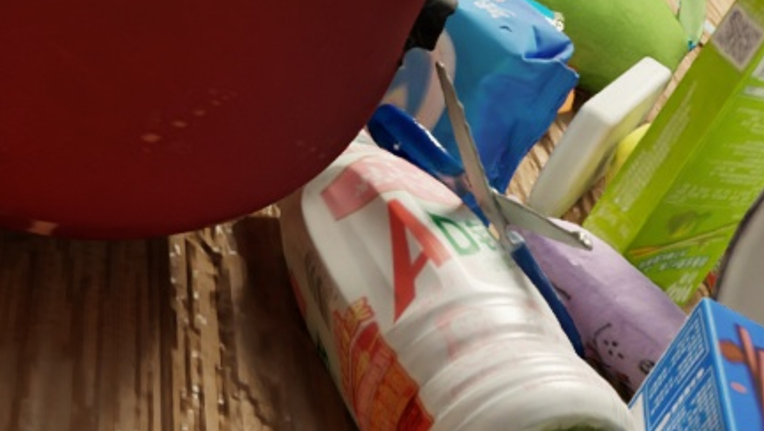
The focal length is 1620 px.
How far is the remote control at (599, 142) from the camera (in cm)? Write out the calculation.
Edges: (653, 59), (536, 210)
Real span across the line of sight ≈ 9.3 cm
Span in pixels = √((653 − 536)² + (210 − 59)²) = 191 px
Depth = focal length × real span ÷ span in pixels = 1620 × 9.3 ÷ 191 = 78.9 cm
